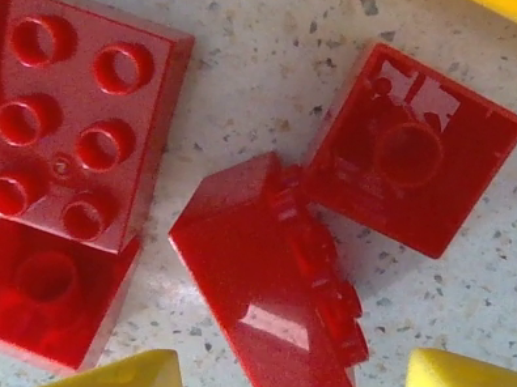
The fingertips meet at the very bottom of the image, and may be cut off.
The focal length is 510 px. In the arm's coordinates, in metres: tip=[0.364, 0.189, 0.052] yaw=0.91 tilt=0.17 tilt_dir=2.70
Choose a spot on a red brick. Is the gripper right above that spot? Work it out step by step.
Red brick: pixel (263, 284)
Where the gripper would land: (293, 345)
Error right in the image ≈ -0.006 m
Error up in the image ≈ 0.014 m
Image right, in the arm's axes = (cos(yaw), sin(yaw)) = (cos(0.91), sin(0.91)) = (0.614, 0.790)
Image up, in the arm's axes = (-sin(yaw), cos(yaw)) = (-0.790, 0.614)
Move = error right × image right + error up × image up = -0.006 × (0.614, 0.790) + 0.014 × (-0.790, 0.614) = (-0.015, 0.004) m
Goal = tip + move = (0.364, 0.189) + (-0.015, 0.004) = (0.349, 0.193) m
Distance to move = √((-0.015)² + 0.004²) = 0.016 m
Lined up (within 0.02 m)? 0.016 < 0.02, so yes
